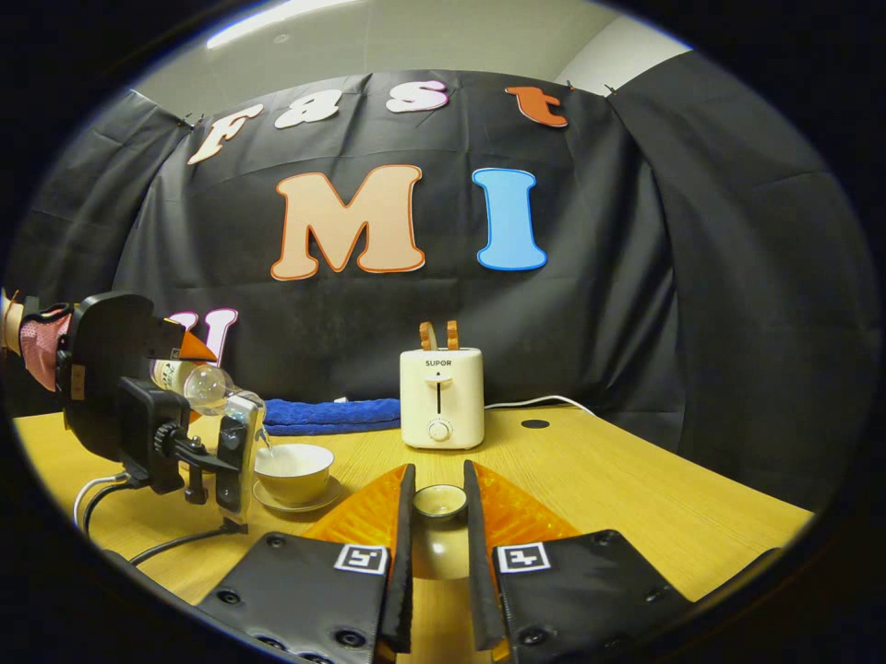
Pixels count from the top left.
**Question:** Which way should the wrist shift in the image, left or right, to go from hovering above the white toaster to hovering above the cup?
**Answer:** left

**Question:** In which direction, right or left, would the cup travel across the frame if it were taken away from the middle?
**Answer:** left

